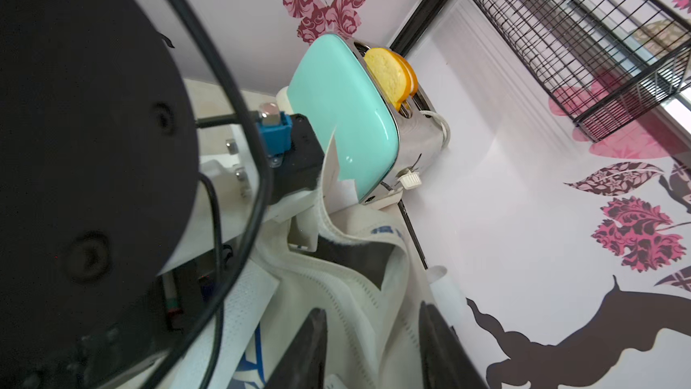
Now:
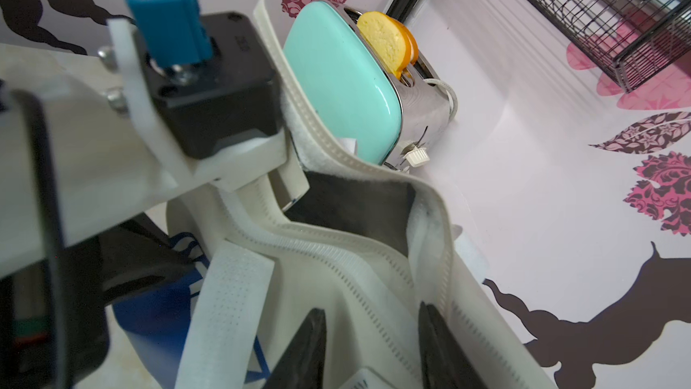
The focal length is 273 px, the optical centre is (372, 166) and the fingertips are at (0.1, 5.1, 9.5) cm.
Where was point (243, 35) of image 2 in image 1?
[305, 133]
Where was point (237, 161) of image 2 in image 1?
[291, 204]
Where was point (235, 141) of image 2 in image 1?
[292, 193]
